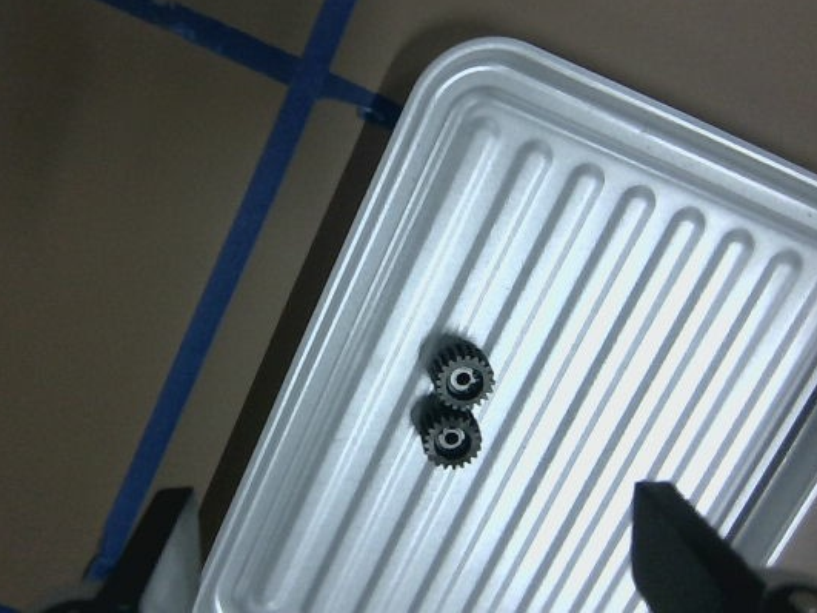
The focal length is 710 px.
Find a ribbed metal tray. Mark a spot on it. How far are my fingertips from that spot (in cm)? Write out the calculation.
Where the fingertips would meet: at (411, 506), depth ≈ 16.0 cm
Ribbed metal tray: at (642, 267), depth ≈ 25.4 cm
Forward = object depth − fingertip depth = 25.4 − 16.0 = 9.4 cm
Right of the fingertips ≈ 8.9 cm
Down from the fingertips ≈ -5.0 cm
Distance = √(forward² + right² + down²) = √(9.4² + 8.9² + (-5.0)²) = 13.9 cm
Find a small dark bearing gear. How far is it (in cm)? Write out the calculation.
Pixel: (451, 432)
Edge pixels: (420, 427), (479, 448)
Size in the image = √((479 − 420)² + (448 − 427)²) = 63 px
Actual size ≈ 2.3 cm
Depth = focal length × actual size ÷ size in the image = 710 × 2.3 ÷ 63 = 25.9 cm
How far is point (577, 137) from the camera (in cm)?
24.4
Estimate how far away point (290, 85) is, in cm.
23.9
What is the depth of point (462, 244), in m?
0.251
